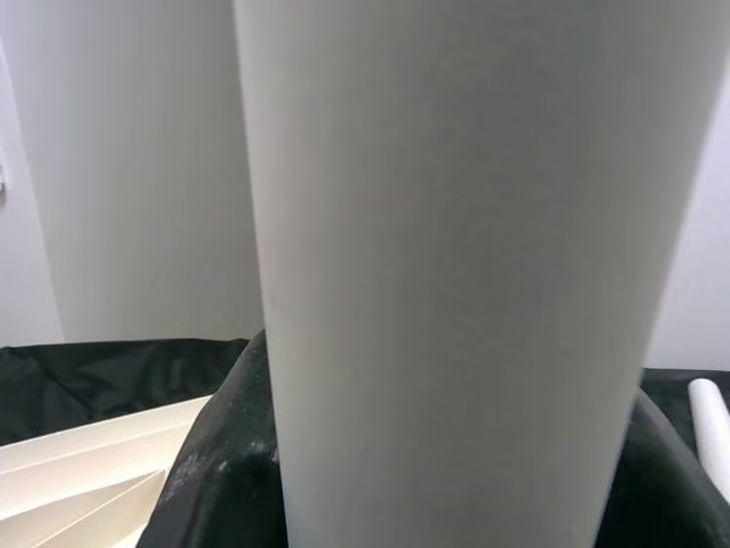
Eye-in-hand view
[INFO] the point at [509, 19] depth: 1.7 inches
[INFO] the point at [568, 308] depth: 2.0 inches
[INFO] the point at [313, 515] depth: 2.4 inches
